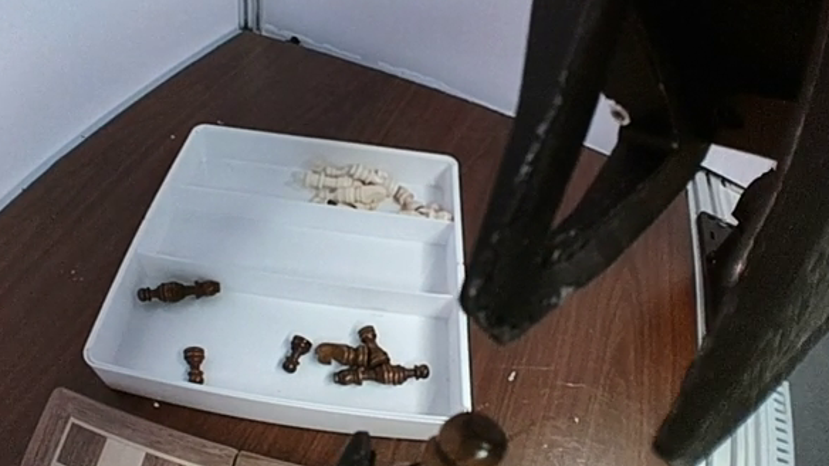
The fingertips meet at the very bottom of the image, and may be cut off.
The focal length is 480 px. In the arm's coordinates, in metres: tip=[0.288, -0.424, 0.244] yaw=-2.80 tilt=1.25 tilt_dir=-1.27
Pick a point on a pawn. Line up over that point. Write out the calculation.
Pawn: at (192, 354)
Where the gripper would land: (414, 454)
Gap right in the picture: about -0.130 m
Gap up in the picture: about 0.121 m
Picture right, in the arm's axes = (cos(yaw), sin(yaw)) = (cos(-2.80), sin(-2.80)) = (-0.942, -0.335)
Picture up, in the arm's axes = (-sin(yaw), cos(yaw)) = (0.335, -0.942)
Move = gap right * picture right + gap up * picture up = -0.130 * (-0.942, -0.335) + 0.121 * (0.335, -0.942) = (0.163, -0.070) m
New position = tip + move = (0.288, -0.424) + (0.163, -0.070) = (0.451, -0.494) m
Distance to move = sqrt(0.163^2 + (-0.070)^2) = 0.177 m
Lined up to begin with (within 0.02 m)? 0.177 >= 0.02, so no
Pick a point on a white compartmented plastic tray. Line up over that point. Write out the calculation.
White compartmented plastic tray: at (315, 270)
Where the gripper would land: (414, 454)
Gap right in the picture: about -0.051 m
Gap up in the picture: about 0.220 m
Picture right, in the arm's axes = (cos(yaw), sin(yaw)) = (cos(-2.80), sin(-2.80)) = (-0.942, -0.335)
Picture up, in the arm's axes = (-sin(yaw), cos(yaw)) = (0.335, -0.942)
Move = gap right * picture right + gap up * picture up = -0.051 * (-0.942, -0.335) + 0.220 * (0.335, -0.942) = (0.122, -0.190) m
New position = tip + move = (0.288, -0.424) + (0.122, -0.190) = (0.410, -0.614) m
Distance to move = sqrt(0.122^2 + (-0.190)^2) = 0.226 m
Lined up to begin with (within 0.02 m)? 0.226 >= 0.02, so no
